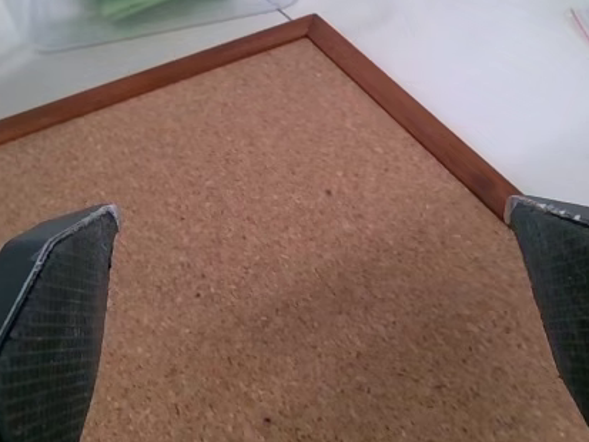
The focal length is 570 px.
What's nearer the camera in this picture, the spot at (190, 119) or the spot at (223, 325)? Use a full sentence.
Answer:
Comparing the spot at (190, 119) and the spot at (223, 325), the smaller distance from the camera belongs to the spot at (223, 325).
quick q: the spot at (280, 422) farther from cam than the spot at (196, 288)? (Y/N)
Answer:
N
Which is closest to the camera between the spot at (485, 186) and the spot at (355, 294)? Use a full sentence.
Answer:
The nearer to the camera, of the spot at (485, 186) and the spot at (355, 294), is the spot at (355, 294).
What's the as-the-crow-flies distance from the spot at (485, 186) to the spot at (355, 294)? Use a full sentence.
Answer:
The direct distance between the spot at (485, 186) and the spot at (355, 294) works out to 8.7 centimetres.
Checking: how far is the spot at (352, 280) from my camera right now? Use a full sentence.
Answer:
The picture puts the spot at (352, 280) at a depth of 23.4 centimetres.
